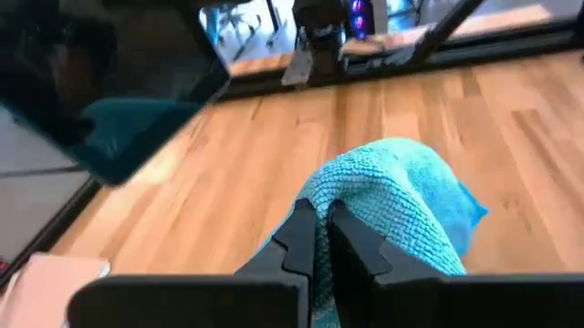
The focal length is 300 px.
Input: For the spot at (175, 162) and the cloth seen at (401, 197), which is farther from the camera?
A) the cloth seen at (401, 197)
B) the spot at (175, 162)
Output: B
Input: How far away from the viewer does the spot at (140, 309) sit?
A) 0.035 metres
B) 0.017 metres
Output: A
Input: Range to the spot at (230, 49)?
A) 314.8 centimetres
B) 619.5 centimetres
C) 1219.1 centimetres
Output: A
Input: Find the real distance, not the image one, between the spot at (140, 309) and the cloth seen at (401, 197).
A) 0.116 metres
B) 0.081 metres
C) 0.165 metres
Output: B
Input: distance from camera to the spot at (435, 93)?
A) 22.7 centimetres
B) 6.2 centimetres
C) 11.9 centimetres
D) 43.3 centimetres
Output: D
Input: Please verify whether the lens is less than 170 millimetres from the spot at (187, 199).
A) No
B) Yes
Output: A
